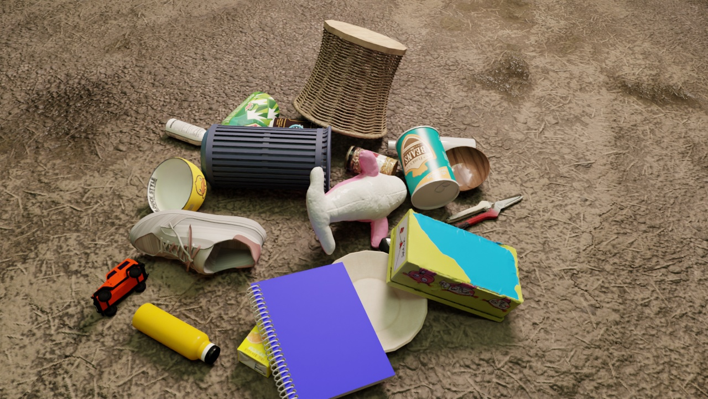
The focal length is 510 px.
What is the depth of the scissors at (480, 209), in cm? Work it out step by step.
Edges: (448, 222), (523, 197)
Real span across the view ≈ 16.4 cm
Apparent span = √((523 - 448)² + (222 - 197)²) = 79 px
Depth = focal length × real span / apparent span = 510 × 16.4 / 79 = 105.9 cm
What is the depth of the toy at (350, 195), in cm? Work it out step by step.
Edges: (371, 151), (372, 247)
Real span across the view ≈ 18.3 cm
Apparent span = √((372 - 371)² + (247 - 151)²) = 96 px
Depth = focal length × real span / apparent span = 510 × 18.3 / 96 = 97.2 cm
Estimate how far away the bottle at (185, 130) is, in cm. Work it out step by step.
Edges: (165, 125), (202, 138)
Real span across the view ≈ 8.9 cm
Apparent span = √((202 - 165)² + (138 - 125)²) = 39 px
Depth = focal length × real span / apparent span = 510 × 8.9 / 39 = 116.4 cm
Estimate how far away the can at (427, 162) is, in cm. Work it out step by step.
Edges: (412, 127), (439, 207)
Real span across the view ≈ 17.5 cm
Apparent span = √((439 - 412)² + (207 - 127)²) = 84 px
Depth = focal length × real span / apparent span = 510 × 17.5 / 84 = 106.2 cm
